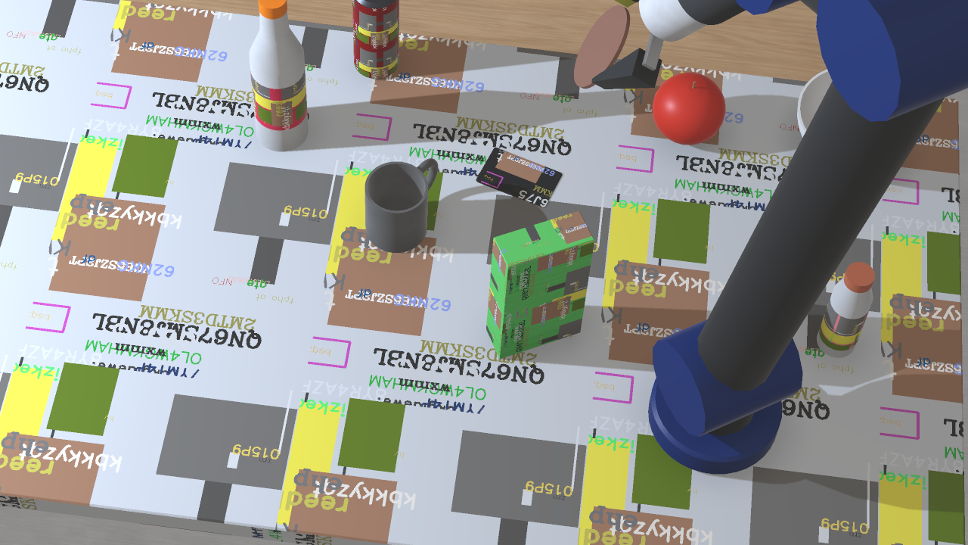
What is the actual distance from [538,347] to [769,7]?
0.57 metres

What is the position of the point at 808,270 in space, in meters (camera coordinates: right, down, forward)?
(0.279, -0.002, 1.705)

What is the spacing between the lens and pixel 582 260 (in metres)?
2.02

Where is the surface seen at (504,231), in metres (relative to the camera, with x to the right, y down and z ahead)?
(0.022, -0.046, 2.216)

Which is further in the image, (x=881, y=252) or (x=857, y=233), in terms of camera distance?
(x=881, y=252)

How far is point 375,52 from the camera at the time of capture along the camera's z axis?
2.28 metres

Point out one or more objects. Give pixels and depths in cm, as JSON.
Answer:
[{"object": "coaster", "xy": [602, 45], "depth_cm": 198.4}, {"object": "bottle", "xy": [278, 80], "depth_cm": 215.6}]

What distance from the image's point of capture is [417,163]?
2262 mm

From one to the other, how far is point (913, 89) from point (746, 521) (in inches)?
29.64

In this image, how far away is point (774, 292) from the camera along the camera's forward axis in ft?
5.76

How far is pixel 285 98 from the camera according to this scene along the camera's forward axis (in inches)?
86.00

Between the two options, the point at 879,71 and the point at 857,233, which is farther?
the point at 857,233

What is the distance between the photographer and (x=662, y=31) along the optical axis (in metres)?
1.87

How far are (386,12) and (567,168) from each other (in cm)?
27.1

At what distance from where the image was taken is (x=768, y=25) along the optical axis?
8.449ft

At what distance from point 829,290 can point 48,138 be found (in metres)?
0.90

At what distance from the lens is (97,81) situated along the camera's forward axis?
2.31 m

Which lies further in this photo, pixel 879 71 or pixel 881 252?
pixel 881 252
